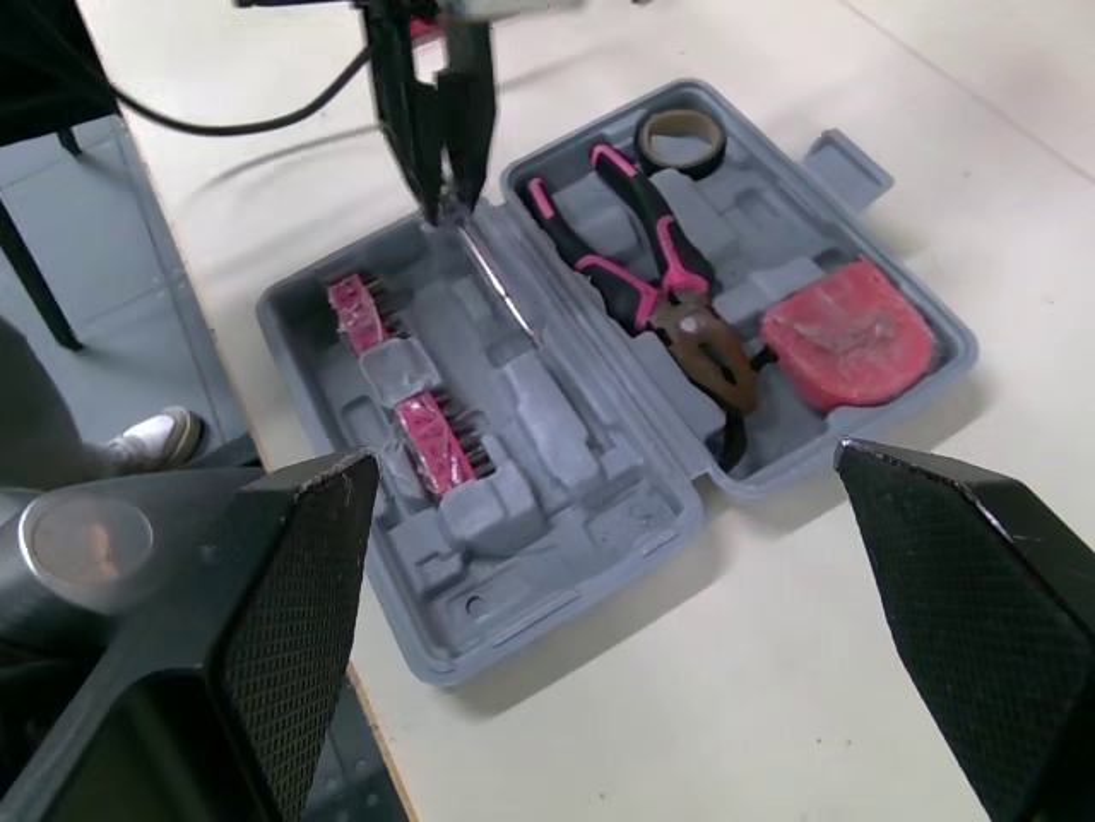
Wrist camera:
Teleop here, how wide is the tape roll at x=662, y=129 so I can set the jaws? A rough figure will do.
For the tape roll at x=662, y=129, the width is 43mm.

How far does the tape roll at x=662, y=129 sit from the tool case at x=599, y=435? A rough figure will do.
The vector from the tool case at x=599, y=435 to the tape roll at x=662, y=129 has a length of 170mm.

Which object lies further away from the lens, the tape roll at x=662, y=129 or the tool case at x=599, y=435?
Of the tape roll at x=662, y=129 and the tool case at x=599, y=435, the camera is farther from the tape roll.

